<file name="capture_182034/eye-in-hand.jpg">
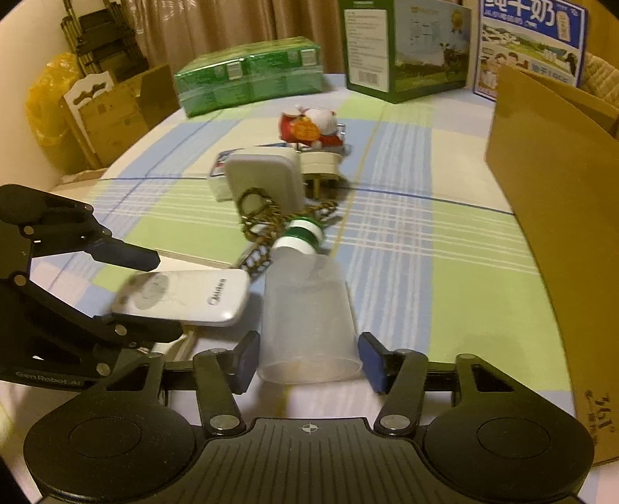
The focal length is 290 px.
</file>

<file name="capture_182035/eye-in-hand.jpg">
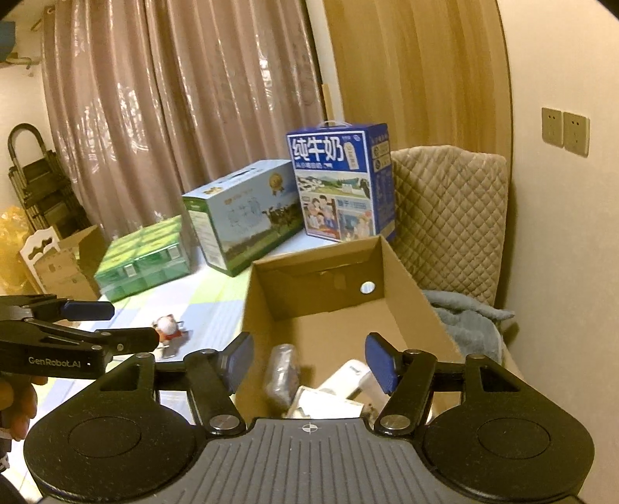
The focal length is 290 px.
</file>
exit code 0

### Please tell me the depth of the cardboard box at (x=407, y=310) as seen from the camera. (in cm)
38.4

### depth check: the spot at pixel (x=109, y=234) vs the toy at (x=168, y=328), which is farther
spot at pixel (x=109, y=234)

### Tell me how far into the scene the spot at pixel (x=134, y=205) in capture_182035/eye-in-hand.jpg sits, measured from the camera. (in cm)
166.6

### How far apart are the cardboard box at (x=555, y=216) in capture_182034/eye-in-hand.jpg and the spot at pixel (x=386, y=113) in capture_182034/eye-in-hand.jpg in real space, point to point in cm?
31.6

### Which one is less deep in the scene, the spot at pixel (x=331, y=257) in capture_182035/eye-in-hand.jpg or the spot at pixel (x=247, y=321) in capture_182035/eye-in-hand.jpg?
spot at pixel (x=247, y=321) in capture_182035/eye-in-hand.jpg

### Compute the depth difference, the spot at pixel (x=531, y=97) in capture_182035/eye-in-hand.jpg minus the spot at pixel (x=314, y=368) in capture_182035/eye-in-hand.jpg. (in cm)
10.3

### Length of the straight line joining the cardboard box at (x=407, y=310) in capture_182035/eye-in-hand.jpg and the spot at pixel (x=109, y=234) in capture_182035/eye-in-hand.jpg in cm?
210.1

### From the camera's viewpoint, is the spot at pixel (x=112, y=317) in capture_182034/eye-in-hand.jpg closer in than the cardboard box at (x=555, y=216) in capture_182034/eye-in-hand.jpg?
yep

